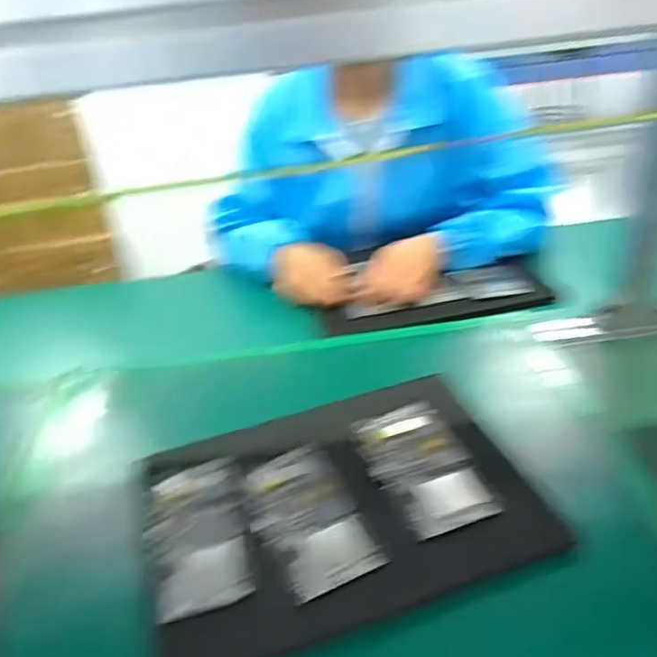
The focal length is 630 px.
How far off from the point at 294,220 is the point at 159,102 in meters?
0.61

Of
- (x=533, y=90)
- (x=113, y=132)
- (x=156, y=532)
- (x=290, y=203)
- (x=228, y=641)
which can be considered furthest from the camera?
(x=113, y=132)

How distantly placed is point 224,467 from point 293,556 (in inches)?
5.27

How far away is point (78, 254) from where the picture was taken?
151.0 cm

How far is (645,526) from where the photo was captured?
0.52 metres

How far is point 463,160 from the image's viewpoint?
3.132 ft

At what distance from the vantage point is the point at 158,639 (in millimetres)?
488

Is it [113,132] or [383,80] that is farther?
[113,132]

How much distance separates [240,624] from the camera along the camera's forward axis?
1.625 feet

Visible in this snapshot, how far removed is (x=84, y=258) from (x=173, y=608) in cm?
119.8

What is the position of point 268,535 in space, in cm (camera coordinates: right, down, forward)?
(-5.1, 17.8, 54.3)

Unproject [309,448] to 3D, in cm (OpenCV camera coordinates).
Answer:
(-1.8, 11.9, 62.0)

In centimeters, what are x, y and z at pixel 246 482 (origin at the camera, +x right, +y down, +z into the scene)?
(-7.7, 14.5, 59.3)

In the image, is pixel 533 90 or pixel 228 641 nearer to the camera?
pixel 228 641

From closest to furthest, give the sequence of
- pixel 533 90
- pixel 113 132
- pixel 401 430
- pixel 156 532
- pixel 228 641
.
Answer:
pixel 228 641
pixel 156 532
pixel 401 430
pixel 533 90
pixel 113 132

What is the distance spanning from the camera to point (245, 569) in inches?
20.47

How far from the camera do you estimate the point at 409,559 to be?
21.07 inches

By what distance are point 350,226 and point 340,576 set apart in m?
0.61

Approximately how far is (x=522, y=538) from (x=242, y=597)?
9.38 inches

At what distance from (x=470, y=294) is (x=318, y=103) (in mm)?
361

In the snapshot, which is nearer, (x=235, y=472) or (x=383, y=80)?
(x=235, y=472)

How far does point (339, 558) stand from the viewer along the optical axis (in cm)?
51.6

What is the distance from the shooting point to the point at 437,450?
1.952 feet
